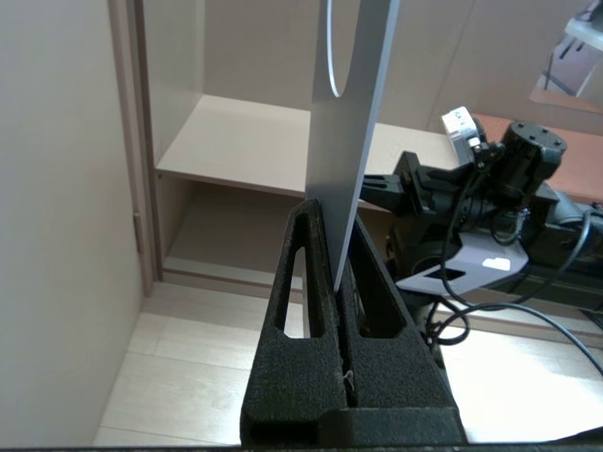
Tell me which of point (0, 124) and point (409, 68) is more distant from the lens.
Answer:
point (409, 68)
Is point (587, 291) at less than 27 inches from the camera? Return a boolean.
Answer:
true
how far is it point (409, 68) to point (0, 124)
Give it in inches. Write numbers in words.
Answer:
forty-three inches
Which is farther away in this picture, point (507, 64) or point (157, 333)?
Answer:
point (507, 64)
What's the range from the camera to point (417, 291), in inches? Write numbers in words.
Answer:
nineteen inches
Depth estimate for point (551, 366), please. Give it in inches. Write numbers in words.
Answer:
forty-seven inches
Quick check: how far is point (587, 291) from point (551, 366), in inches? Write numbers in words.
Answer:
thirty-six inches
